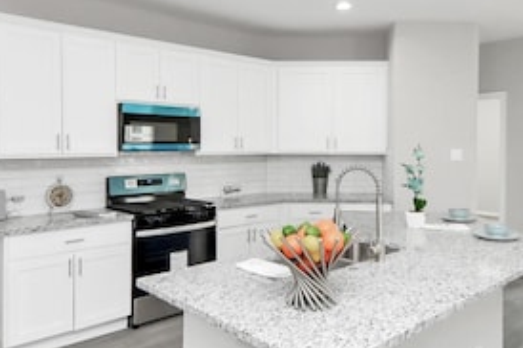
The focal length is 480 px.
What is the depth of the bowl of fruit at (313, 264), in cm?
158.4
